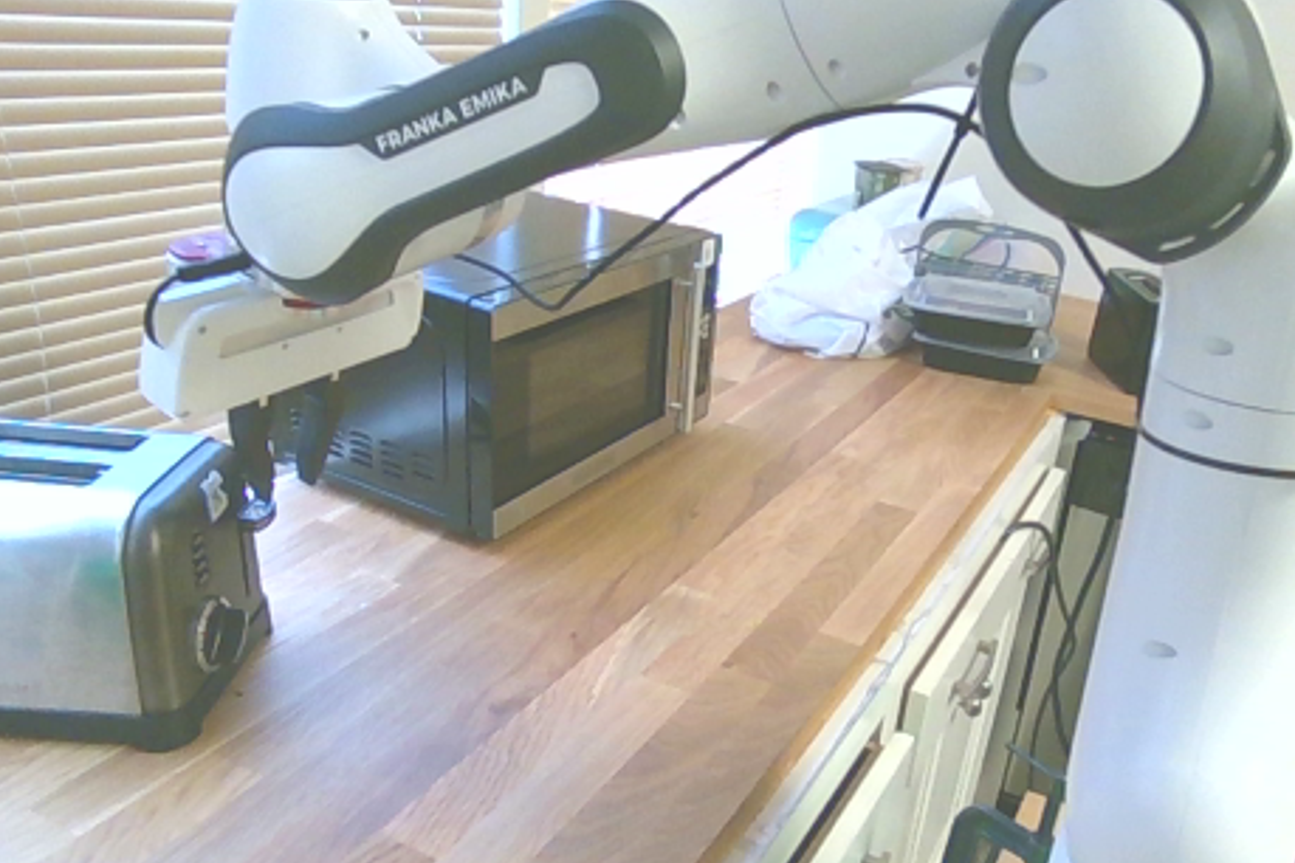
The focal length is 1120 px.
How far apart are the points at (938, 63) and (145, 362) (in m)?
0.490
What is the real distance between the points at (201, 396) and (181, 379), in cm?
2.1
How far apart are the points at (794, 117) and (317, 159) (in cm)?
22.7
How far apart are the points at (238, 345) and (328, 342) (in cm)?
7.1
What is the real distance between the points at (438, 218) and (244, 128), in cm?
10.9
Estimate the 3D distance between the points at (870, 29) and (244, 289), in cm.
41.8
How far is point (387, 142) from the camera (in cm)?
51.9
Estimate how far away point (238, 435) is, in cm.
75.7
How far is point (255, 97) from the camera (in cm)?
61.9
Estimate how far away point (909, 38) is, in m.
0.481
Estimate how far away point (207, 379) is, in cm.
67.7
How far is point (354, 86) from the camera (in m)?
0.623
